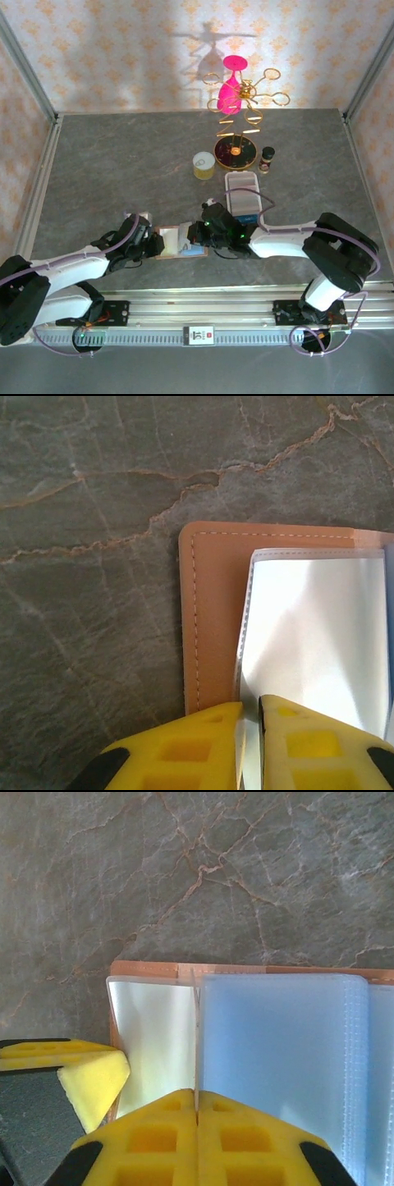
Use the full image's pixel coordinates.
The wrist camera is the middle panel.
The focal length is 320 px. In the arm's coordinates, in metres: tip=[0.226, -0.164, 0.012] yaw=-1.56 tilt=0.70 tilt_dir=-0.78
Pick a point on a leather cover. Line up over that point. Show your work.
Leather cover: at (212, 609)
Going straight down, the gripper lands at: (248, 713)
Gap right in the picture ~ -0.011 m
Gap up in the picture ~ 0.030 m
Picture right, in the arm's axes = (cos(yaw), sin(yaw)) = (cos(-1.56), sin(-1.56)) = (0.011, -1.000)
Picture up, in the arm's axes = (-sin(yaw), cos(yaw)) = (1.000, 0.011)
Move = gap right * picture right + gap up * picture up = -0.011 * (0.011, -1.000) + 0.030 * (1.000, 0.011) = (0.030, 0.011) m
Target = tip + move = (0.226, -0.164) + (0.030, 0.011) = (0.256, -0.153) m
Length of the move = sqrt(0.030**2 + 0.011**2) = 0.032 m
Lined up to begin with (within 0.02 m)? 0.032 >= 0.02, so no
